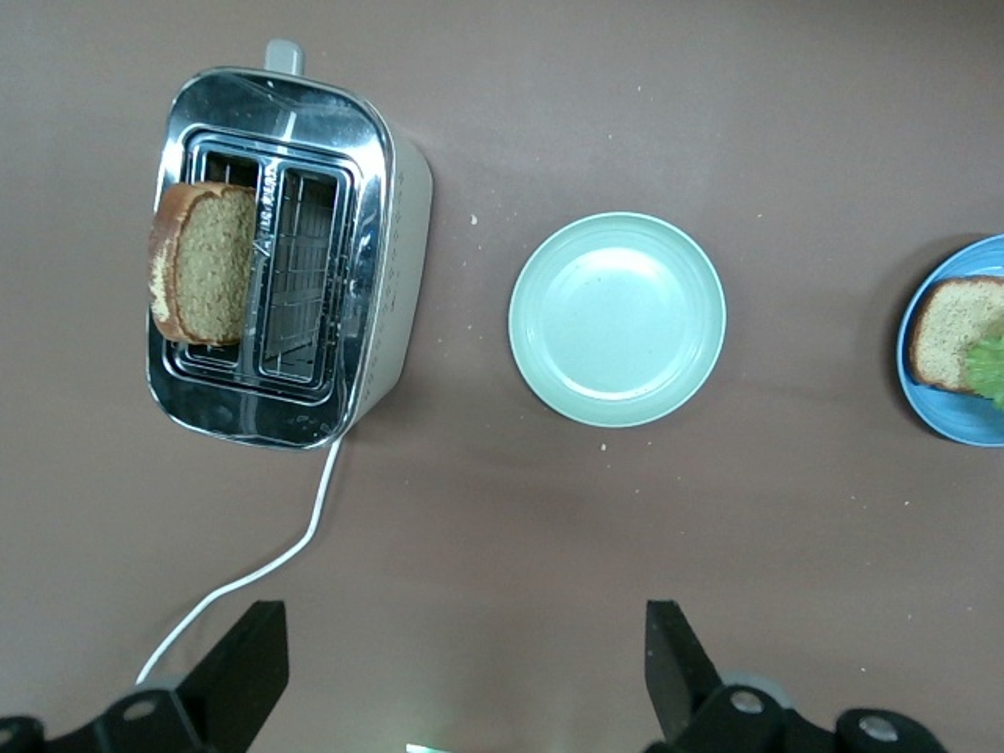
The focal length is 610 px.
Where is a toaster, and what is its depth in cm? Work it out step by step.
Location: (394, 206)
Endpoints: (258, 444), (310, 80)
Apparent span = √((310 − 258)² + (444 − 80)²) = 368 px
Physical span ≈ 24.1 cm
Depth = focal length × physical span ÷ apparent span = 610 × 24.1 ÷ 368 = 39.9 cm
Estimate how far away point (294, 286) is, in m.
0.43
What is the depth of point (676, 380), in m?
0.58
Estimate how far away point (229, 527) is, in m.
0.64
